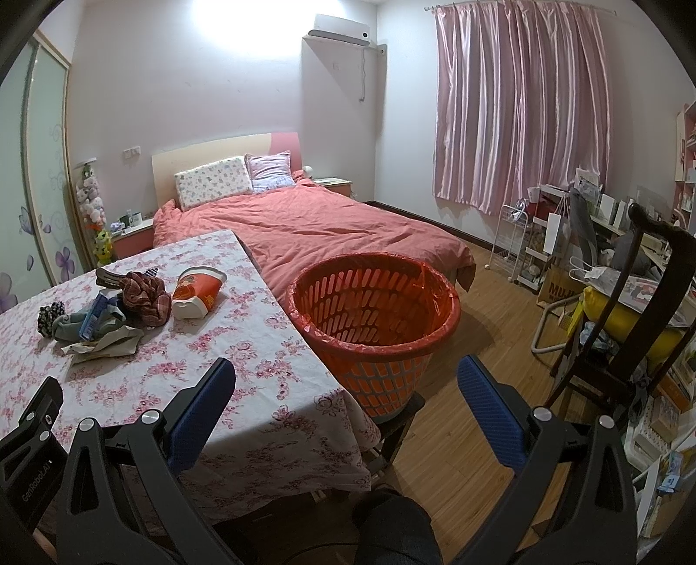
Q: What's the distance from my viewpoint to the surface at column 490, row 432 (centimeters)? A rough figure will do. Format: JSON
A: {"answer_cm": 7}
Q: When you look at this picture and think about how far things are from the camera, which would you say is nearer, the surface at column 299, row 286 or the surface at column 434, row 439? Format: JSON
A: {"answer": "surface at column 299, row 286"}
Q: Depth estimate for the surface at column 165, row 337, please. [centimeters] A rough figure will do. Format: JSON
A: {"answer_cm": 30}
Q: I'd like the distance from the camera to the surface at column 377, row 144. [centimeters] A rough figure will do. Format: JSON
A: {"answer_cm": 304}
Q: From where the camera stands, is the surface at column 333, row 373 or the surface at column 566, row 327 closer? Format: JSON
A: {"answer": "surface at column 333, row 373"}
Q: In three-dimensional space, how far apart are the surface at column 566, row 327 and the surface at column 299, row 286 (centimeters)? A rough figure will do. Format: JSON
A: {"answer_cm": 174}
